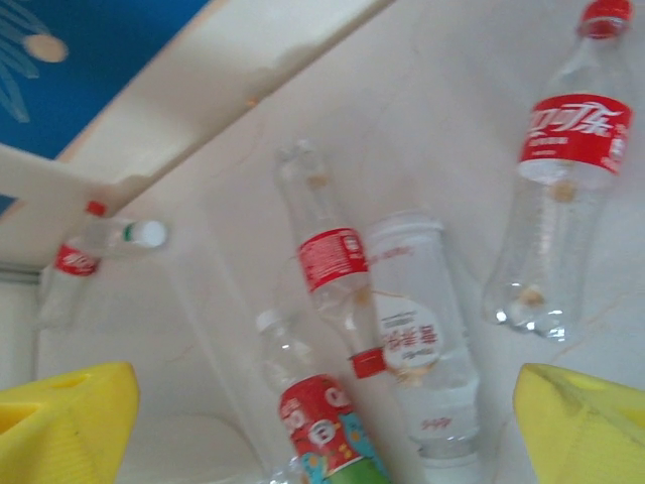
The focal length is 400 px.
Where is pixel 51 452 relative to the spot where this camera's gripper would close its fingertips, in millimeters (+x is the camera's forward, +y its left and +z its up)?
(-27, 47, -2)

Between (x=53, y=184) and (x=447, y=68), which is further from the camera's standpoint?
(x=53, y=184)

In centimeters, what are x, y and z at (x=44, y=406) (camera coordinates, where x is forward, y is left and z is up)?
(7.0, 4.9, -2.9)

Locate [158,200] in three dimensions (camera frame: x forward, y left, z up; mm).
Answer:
(633, 259, 67)

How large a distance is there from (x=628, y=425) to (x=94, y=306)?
77.1 centimetres

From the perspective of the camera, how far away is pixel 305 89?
1.612ft

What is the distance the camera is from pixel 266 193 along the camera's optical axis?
1.626 feet

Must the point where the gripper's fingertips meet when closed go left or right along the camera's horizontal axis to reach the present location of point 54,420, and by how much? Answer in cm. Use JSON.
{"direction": "left", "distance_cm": 4.7}

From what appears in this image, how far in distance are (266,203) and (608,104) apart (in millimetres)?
350

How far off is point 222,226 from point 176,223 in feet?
0.341

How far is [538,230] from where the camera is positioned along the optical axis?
12.26 inches

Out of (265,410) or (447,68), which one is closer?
(447,68)

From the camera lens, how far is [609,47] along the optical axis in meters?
0.300

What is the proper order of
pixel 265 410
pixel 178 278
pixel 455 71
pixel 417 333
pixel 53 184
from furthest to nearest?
pixel 53 184, pixel 178 278, pixel 265 410, pixel 455 71, pixel 417 333

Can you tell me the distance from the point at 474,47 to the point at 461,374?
0.976 feet

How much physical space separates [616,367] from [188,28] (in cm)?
50.8

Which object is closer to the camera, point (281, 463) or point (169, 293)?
point (281, 463)

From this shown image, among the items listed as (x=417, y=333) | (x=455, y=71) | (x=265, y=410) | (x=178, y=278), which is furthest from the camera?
(x=178, y=278)

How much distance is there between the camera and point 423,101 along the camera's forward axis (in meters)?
0.393

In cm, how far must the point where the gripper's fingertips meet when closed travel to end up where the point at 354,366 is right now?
25.6

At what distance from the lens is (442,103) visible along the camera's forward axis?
381 mm

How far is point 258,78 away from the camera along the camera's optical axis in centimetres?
52.5

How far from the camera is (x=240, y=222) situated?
0.512 metres

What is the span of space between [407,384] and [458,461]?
0.060 meters

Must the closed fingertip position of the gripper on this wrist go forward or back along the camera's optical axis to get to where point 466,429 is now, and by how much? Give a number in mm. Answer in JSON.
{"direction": "forward", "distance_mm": 178}

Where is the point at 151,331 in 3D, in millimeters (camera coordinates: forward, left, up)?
(577, 247, -131)

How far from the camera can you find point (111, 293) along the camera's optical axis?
2.174 ft
